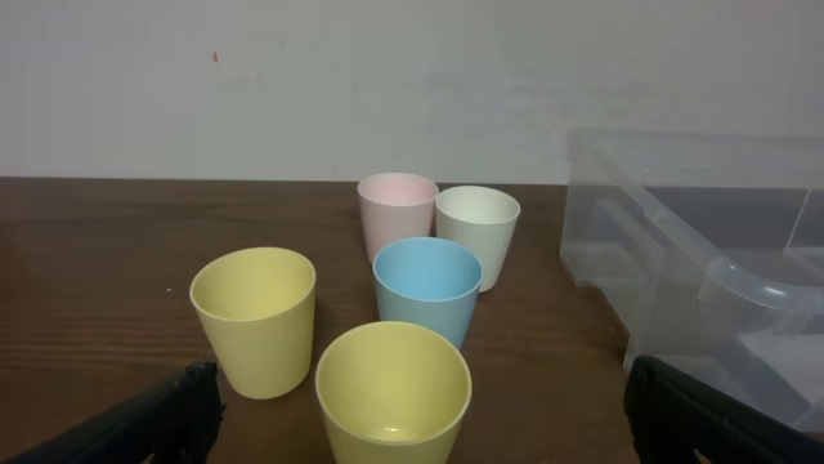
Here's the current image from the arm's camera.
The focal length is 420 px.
Question: Is the measured width of the yellow cup at (252, 288) below 14 cm? Reply YES or NO.
Answer: YES

Question: Someone wants to drag the container at (693, 237) to the blue cup at (428, 270). Do they drag it right or left in the picture?
Answer: left

Question: answer left or right: which way must the yellow cup at (252, 288) move to be horizontally centred in the image?
Answer: right

